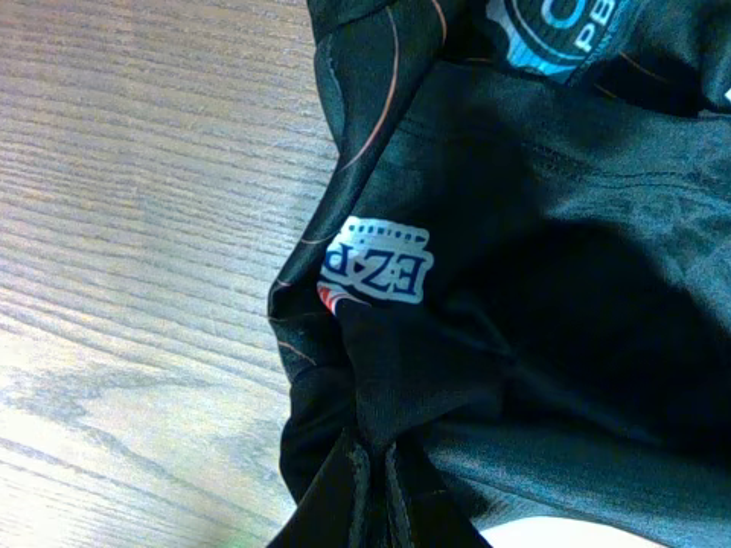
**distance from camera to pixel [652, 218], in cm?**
13.8 centimetres

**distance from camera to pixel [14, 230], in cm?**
18.9 centimetres

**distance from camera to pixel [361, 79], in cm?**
13.1 centimetres

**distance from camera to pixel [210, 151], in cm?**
15.8 centimetres

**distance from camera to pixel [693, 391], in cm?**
15.4 centimetres

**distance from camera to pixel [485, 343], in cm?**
15.1 centimetres

